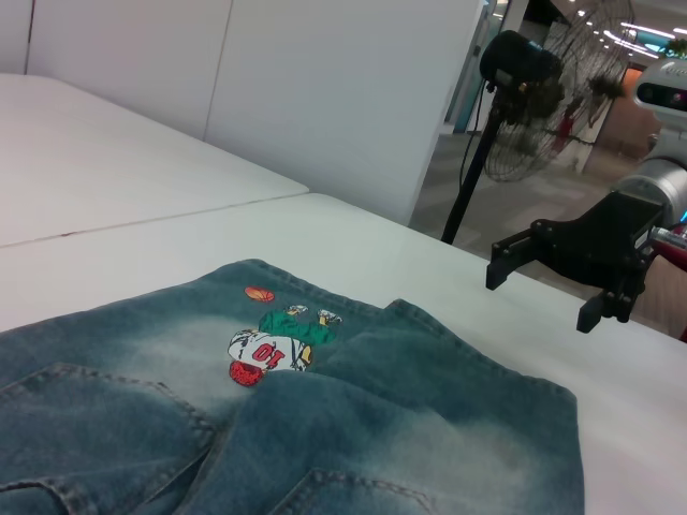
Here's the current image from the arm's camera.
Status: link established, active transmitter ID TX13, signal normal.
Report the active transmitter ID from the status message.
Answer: TX13
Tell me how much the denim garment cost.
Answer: Can't tell from the photo.
does the shorts at x=408, y=408 sit further than 34 inches away from the lens
Answer: No.
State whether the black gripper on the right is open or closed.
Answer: The gripper is open.
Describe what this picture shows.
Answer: A blue denim garment with a colorful cartoon design lies on a white table, with a robot arm on the right and a fan in the background.
